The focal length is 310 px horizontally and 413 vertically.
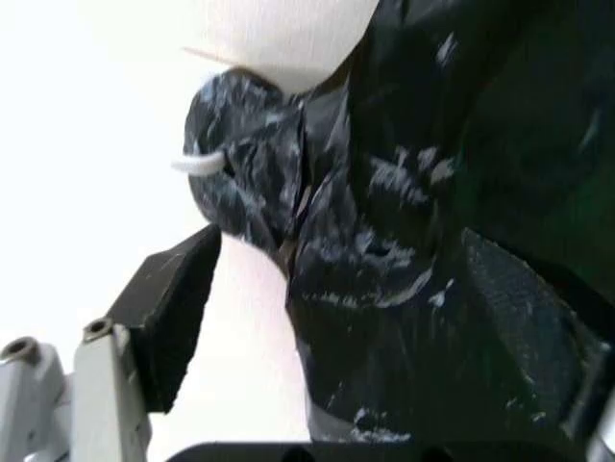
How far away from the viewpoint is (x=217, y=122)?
0.145 m

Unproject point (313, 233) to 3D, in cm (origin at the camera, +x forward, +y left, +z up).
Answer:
(13.7, -0.4, 0.0)

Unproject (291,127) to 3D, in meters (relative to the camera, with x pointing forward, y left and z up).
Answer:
(0.131, 0.005, 0.033)

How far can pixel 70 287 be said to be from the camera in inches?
11.11

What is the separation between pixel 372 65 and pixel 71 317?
338 millimetres

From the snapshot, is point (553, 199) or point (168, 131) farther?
point (168, 131)

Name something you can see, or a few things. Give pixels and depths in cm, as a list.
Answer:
- garbage bag [384, 232]: 13.1 cm
- white hook [197, 163]: 14.5 cm

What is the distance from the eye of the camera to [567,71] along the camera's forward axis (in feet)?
0.337

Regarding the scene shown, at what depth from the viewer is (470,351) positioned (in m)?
0.139

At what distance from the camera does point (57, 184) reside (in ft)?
0.748

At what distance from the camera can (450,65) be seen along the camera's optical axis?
0.349ft

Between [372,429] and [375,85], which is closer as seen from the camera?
[375,85]

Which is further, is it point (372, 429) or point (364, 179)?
point (372, 429)

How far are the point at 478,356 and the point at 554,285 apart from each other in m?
0.064

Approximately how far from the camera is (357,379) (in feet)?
0.540

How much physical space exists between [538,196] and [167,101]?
0.186 meters

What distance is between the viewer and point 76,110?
19.5cm

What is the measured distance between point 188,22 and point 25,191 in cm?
18.7
